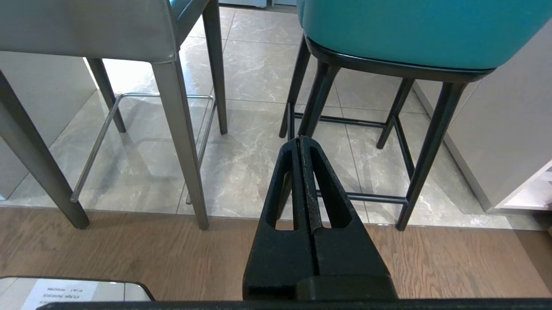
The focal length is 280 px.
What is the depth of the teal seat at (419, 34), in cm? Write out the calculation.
Real size ~ 35.9 cm
Opposite edges: (306, 34), (533, 34)
Size in the image = 533 - 306 = 227 px
Distance from the camera = focal length * real size / size in the image = 280 * 35.9 / 227 = 44.3 cm
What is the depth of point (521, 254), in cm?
85.9
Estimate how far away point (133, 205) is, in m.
0.865
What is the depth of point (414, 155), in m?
1.126
